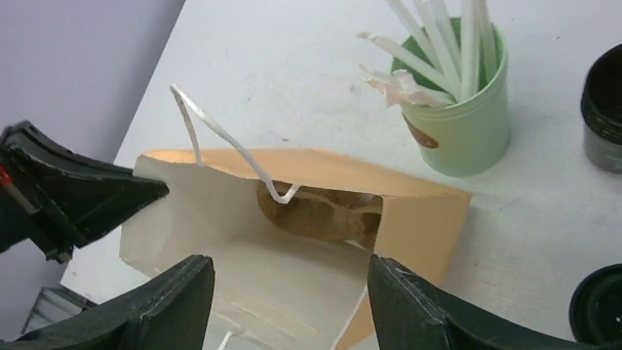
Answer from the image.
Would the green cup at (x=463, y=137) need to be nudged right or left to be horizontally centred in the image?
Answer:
left
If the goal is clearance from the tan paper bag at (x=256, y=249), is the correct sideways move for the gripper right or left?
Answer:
right
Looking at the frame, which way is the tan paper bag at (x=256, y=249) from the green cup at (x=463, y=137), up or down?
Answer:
down
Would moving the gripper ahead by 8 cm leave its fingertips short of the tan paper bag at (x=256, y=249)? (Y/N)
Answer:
Y
